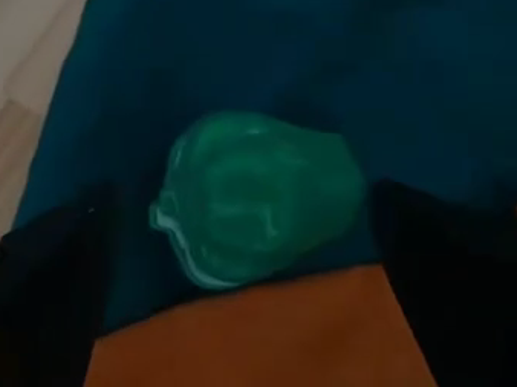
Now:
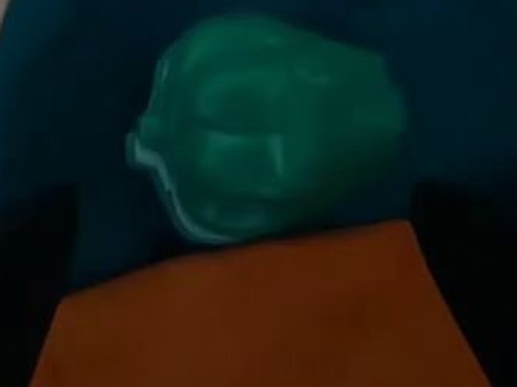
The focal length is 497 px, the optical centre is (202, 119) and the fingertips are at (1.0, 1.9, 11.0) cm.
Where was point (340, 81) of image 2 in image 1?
[312, 158]
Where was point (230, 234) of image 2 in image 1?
[230, 281]
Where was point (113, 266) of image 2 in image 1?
[137, 312]
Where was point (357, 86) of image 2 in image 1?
[323, 164]
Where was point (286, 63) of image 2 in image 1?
[270, 146]
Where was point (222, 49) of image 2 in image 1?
[222, 137]
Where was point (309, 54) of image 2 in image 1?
[287, 141]
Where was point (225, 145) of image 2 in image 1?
[226, 212]
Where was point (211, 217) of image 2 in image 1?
[216, 269]
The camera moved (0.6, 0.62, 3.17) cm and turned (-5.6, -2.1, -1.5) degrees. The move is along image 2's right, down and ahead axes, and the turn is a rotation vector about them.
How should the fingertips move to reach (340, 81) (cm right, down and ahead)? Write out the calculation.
Same point in image 1: (312, 158)
Lens distortion: small
Without the rotation = (312, 158) rotated by (5.6, 2.1, 1.5) degrees = (330, 113)
Shift in y = 113 - 81 = 32 px
Pixels from centre = 113 - 119 = -6 px
Depth = (focal length · move down - pixels from centre · move ahead) / shift = (497 · 0.62 - (-6) · 3.17) / 32 = (308.14 - (-19.02)) / 32 = 327.16 / 32 = 10.2 cm
Right of the camera = (x - centre x) · depth / focal length = (340 - 202) · 10.2 / 497 = 2.8 cm
Down from the camera = (y - centre y) · depth / focal length = (81 - 119) · 10.2 / 497 = -0.8 cm
From the fingertips = (right, down, depth) - fingertips = (2.8, -0.8, 10.2) - (1.0, 1.9, 11.0) = (1.8, -2.7, -0.8) cm
Is that point where the fingertips would close? no
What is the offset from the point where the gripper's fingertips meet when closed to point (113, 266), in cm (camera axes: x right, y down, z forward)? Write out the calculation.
Same point in image 1: (137, 312)
Lens distortion: small
Without the rotation = (137, 312) rotated by (5.6, 2.1, 1.5) degrees = (153, 256)
Shift in x = 153 - 113 = 40 px
Pixels from centre = 153 - 202 = -49 px
Depth = (focal length · move right - pixels from centre · move ahead) / shift = (497 · 0.6 - (-49) · 3.17) / 40 = (298.2 - (-155.33)) / 40 = 453.53 / 40 = 11.3 cm
Right of the camera = (x - centre x) · depth / focal length = (113 - 202) · 11.3 / 497 = -2.0 cm
Down from the camera = (y - centre y) · depth / focal length = (266 - 119) · 11.3 / 497 = 3.3 cm
From the fingertips = (right, down, depth) - fingertips = (-2.0, 3.3, 11.3) - (1.0, 1.9, 11.0) = (-3.0, 1.4, 0.3) cm
Is that point where the fingertips would close? maybe
